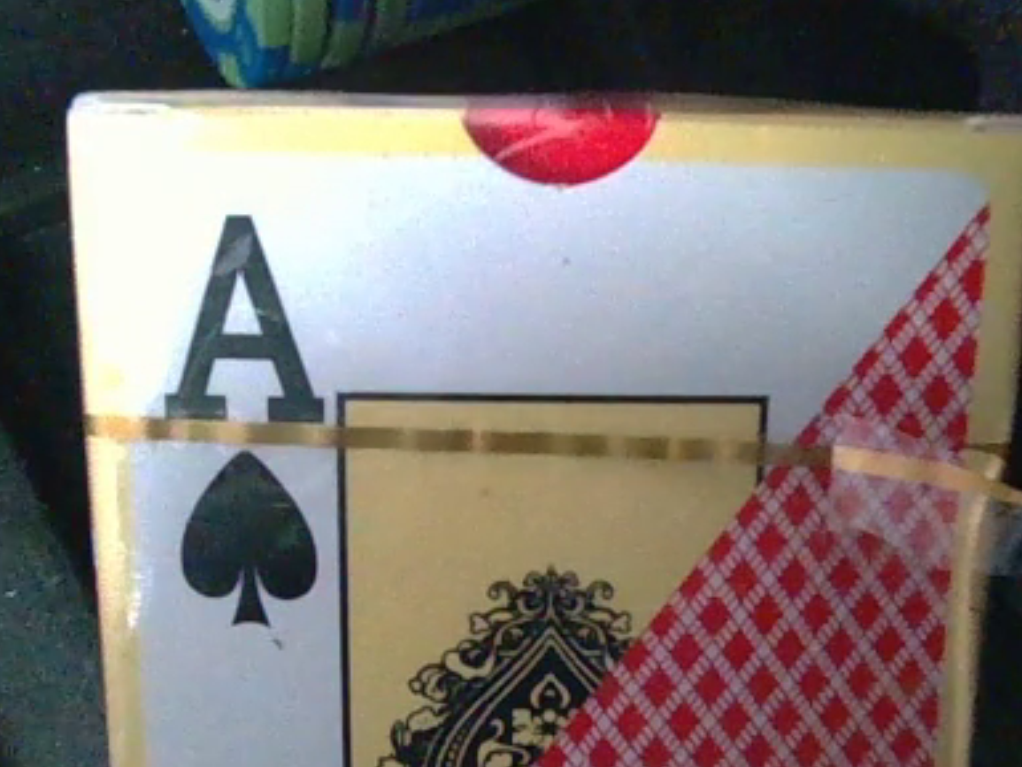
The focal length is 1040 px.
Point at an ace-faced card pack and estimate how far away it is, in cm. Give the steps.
Position in the image: (556, 516)
Endpoints: (102, 590), (980, 590)
Size in the image = 980 - 102 = 878 px
Actual size ~ 6.2 cm
Distance = focal length * actual size / size in the image = 1040 * 6.2 / 878 = 7.3 cm
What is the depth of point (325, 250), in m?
0.068
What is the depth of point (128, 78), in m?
0.119
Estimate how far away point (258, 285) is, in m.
0.069
